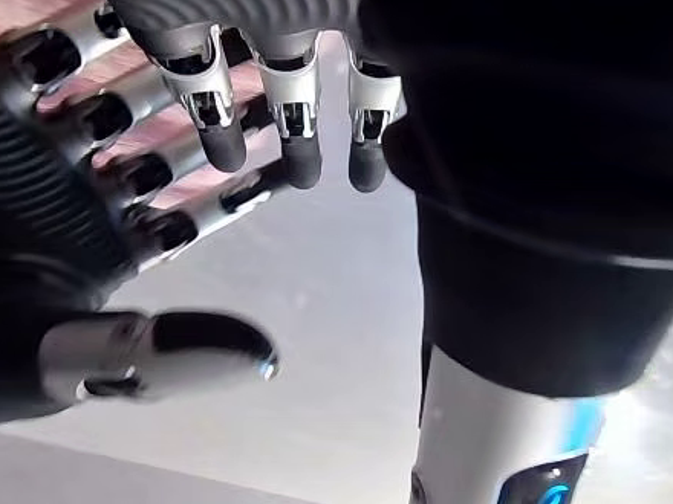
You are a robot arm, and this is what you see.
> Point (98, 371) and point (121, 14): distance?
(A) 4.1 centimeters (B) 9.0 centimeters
(B)
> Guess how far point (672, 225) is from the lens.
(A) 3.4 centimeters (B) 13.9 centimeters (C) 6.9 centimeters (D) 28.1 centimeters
(C)
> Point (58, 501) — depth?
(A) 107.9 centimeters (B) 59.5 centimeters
(B)
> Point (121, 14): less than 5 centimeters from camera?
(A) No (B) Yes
(A)
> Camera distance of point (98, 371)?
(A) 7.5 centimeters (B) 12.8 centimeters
(B)
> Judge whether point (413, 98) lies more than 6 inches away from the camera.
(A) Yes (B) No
(B)
